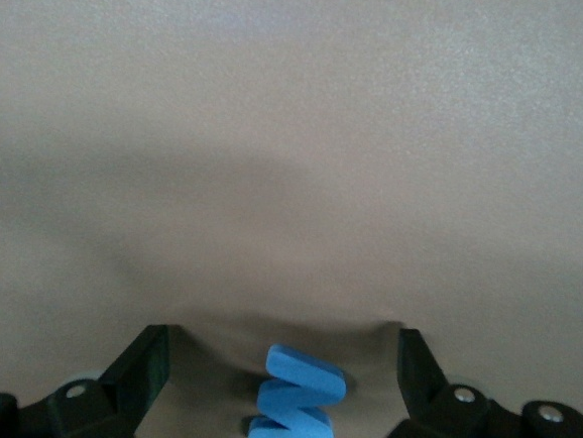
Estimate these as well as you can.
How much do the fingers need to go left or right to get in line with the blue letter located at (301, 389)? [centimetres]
Right by 0.8 centimeters
